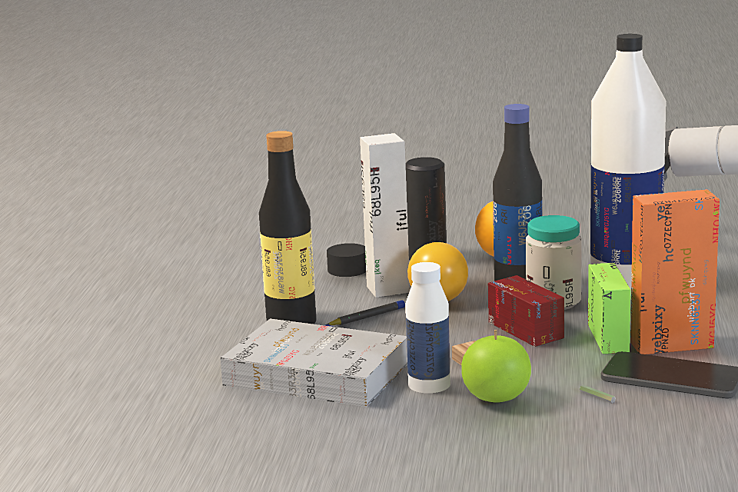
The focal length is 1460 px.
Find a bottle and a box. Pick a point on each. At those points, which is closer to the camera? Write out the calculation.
Bottle: pixel (514, 194), depth ≈ 175.5 cm
Box: pixel (674, 271), depth ≈ 158.4 cm
Comparison: 158.4 < 175.5
Closer: box
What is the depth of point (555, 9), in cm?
362.1
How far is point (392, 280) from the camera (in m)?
1.810
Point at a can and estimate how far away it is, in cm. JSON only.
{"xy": [425, 202], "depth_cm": 188.3}
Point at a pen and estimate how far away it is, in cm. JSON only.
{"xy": [368, 313], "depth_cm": 174.5}
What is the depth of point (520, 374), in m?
1.485
